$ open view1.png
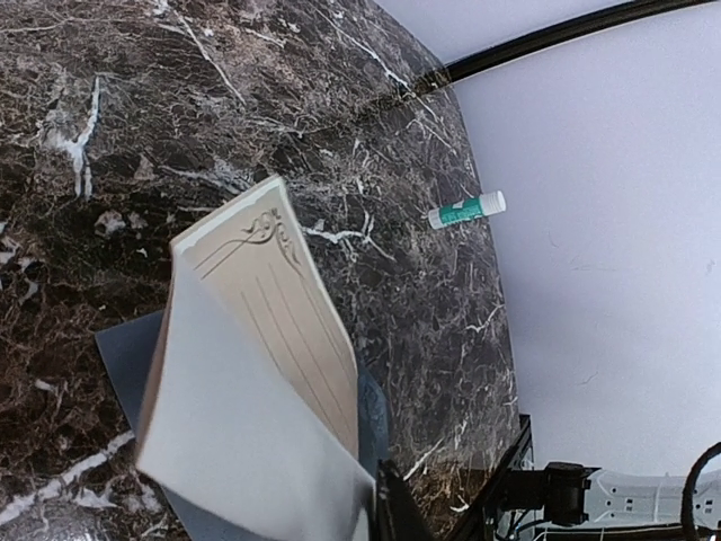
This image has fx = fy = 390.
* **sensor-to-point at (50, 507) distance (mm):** 108
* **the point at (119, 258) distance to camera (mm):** 163
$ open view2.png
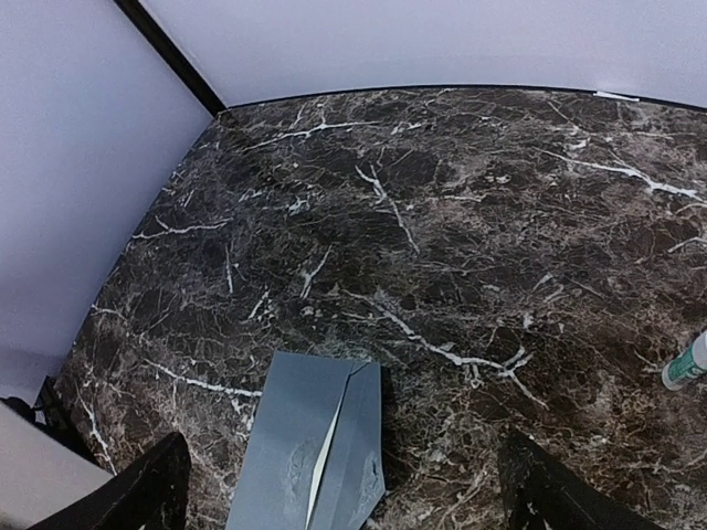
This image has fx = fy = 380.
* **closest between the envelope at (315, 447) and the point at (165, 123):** envelope at (315, 447)
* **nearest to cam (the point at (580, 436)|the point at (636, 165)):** point at (580, 436)
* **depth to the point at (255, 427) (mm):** 353
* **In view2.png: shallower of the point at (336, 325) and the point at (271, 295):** point at (336, 325)
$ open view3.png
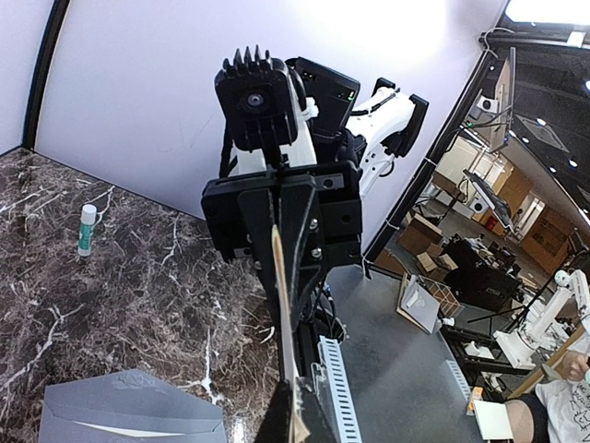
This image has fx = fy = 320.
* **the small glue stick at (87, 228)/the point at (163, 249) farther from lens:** point at (163, 249)
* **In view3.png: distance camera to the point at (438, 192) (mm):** 800
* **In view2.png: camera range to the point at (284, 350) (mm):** 392
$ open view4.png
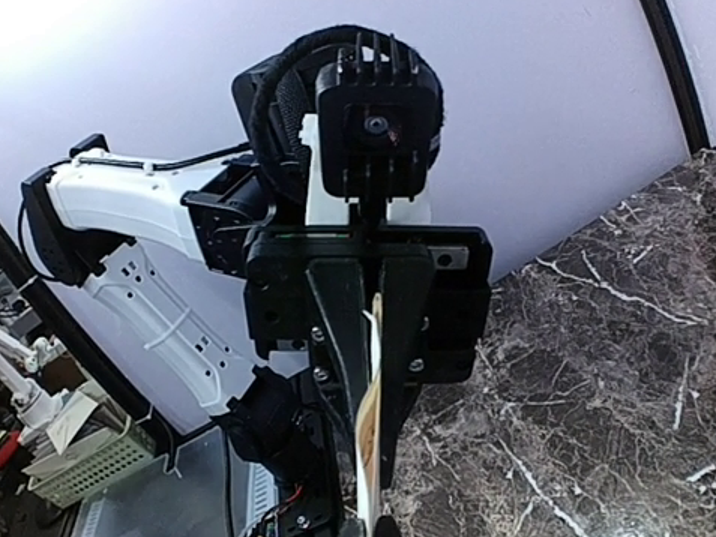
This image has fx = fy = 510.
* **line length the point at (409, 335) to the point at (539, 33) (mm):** 633
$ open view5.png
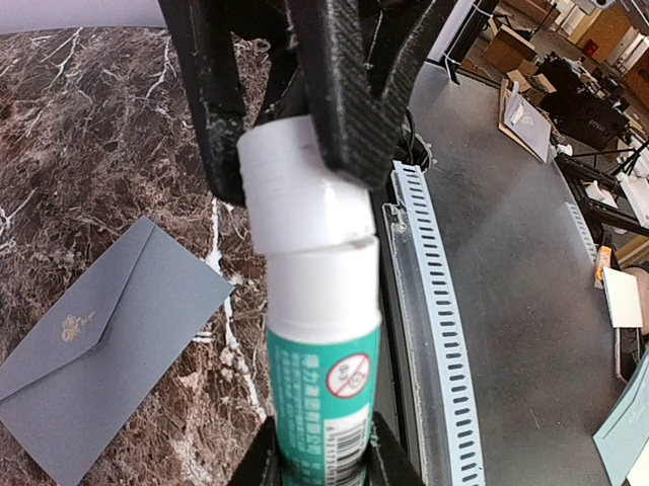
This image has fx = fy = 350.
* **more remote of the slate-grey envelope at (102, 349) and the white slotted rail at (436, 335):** white slotted rail
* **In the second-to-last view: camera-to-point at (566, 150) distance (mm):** 707
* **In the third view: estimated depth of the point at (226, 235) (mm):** 212
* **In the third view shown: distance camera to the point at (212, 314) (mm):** 497
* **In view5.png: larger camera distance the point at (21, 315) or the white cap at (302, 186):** point at (21, 315)
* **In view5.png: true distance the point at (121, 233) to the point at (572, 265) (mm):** 583
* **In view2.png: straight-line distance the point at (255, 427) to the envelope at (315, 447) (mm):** 73
